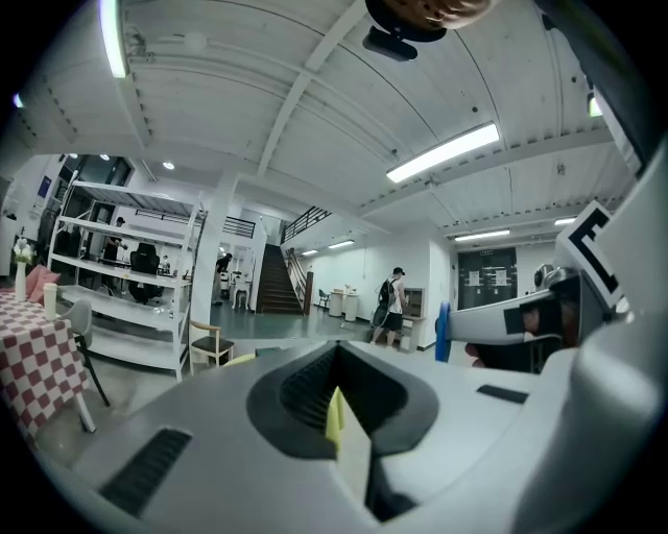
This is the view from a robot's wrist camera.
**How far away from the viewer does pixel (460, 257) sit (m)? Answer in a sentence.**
From the lens, pixel (460, 257) is about 4.51 meters away.

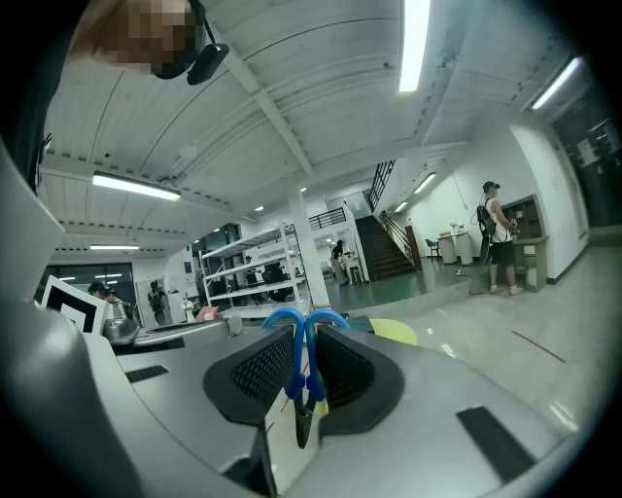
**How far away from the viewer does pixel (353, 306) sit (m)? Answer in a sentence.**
From the lens, pixel (353, 306) is about 2.38 meters away.

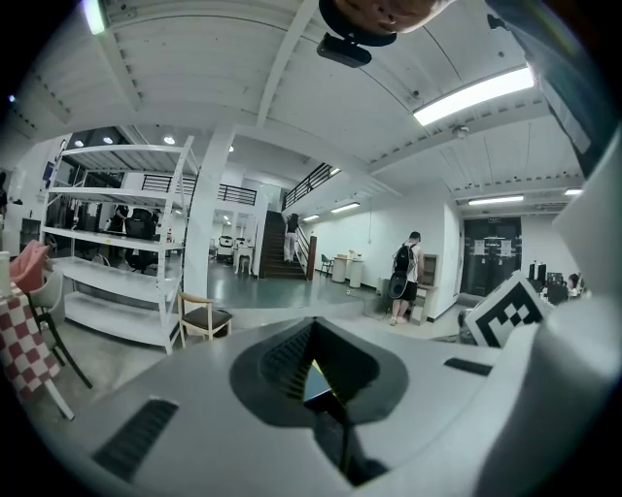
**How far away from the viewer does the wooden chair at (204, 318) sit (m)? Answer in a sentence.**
From the lens, the wooden chair at (204, 318) is about 1.05 meters away.

